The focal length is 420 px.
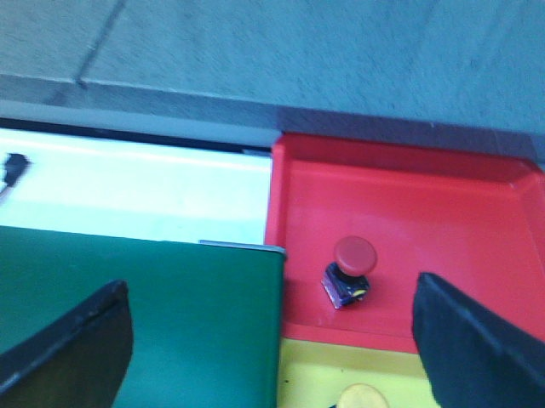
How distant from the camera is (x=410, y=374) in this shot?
0.381 meters

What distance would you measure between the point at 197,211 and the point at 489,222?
0.341 metres

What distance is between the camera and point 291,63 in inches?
19.73

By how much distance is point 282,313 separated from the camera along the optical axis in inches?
13.61

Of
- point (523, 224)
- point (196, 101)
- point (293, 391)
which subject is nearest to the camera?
point (293, 391)

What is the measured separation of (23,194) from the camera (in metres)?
0.471

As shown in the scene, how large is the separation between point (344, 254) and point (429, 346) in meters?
0.262

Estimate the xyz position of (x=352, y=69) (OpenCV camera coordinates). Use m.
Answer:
(0.100, -0.150, 0.504)

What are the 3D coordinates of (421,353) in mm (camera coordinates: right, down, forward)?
(40, 42, 111)

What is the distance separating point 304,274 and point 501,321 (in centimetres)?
35.5

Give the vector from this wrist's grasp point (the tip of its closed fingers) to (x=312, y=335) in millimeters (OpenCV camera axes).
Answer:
(34, 92, 253)

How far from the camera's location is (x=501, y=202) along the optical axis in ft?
1.691

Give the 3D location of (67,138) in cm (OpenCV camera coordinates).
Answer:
(-25.1, -7.0, 52.5)

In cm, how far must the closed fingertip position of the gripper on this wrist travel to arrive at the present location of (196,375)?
22.4

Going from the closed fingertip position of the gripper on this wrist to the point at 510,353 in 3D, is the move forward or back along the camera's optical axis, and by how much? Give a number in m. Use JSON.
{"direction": "back", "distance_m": 0.042}

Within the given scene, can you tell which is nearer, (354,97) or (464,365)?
(464,365)

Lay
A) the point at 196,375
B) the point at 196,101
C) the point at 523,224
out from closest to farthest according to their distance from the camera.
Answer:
1. the point at 196,375
2. the point at 196,101
3. the point at 523,224

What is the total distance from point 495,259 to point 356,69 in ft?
0.879

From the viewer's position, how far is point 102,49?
1.593 ft

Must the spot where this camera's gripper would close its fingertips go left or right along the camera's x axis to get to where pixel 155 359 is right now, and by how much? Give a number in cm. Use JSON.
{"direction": "left", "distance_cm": 8.8}

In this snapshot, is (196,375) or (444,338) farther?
(196,375)

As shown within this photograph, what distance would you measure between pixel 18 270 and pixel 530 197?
21.31 inches

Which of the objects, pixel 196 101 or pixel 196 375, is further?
pixel 196 101

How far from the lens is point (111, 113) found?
50.0cm

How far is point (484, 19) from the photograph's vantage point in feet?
1.965

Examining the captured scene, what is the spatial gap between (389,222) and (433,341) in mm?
395

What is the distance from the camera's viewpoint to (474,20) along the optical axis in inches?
23.42
